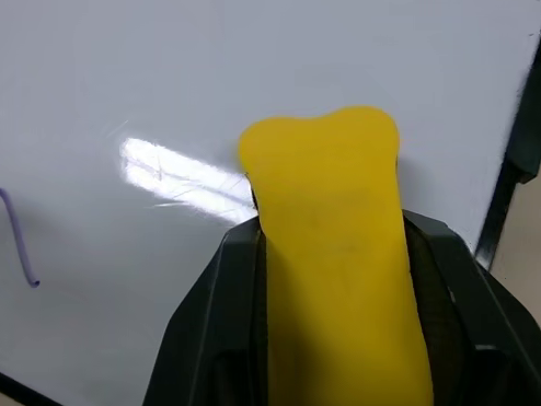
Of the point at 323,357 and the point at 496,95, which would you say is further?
the point at 496,95

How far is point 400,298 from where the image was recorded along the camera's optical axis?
83mm

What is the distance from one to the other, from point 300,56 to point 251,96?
0.75 inches

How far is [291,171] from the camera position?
0.094 meters

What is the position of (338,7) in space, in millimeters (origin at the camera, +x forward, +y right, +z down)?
(128, 21, -59)

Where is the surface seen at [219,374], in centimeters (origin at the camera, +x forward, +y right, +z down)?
(6.2, -0.7, 2.5)

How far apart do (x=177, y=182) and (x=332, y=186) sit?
0.052 meters

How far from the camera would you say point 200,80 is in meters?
0.132

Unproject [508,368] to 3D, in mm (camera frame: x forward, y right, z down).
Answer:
(61, 35, 24)

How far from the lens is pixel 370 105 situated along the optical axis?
0.119 meters

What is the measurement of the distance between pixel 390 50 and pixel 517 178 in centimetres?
5.0

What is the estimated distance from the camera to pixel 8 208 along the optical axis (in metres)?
0.135

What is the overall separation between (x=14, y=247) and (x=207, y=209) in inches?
2.39

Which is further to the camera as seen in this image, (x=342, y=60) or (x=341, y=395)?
(x=342, y=60)

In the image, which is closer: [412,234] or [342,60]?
[412,234]

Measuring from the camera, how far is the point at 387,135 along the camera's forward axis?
0.098m

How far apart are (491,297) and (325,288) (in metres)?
0.030

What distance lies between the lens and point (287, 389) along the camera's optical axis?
0.269ft

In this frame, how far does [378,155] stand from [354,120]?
1.1 centimetres

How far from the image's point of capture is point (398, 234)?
0.088 metres

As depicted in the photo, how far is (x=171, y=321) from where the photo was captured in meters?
0.071
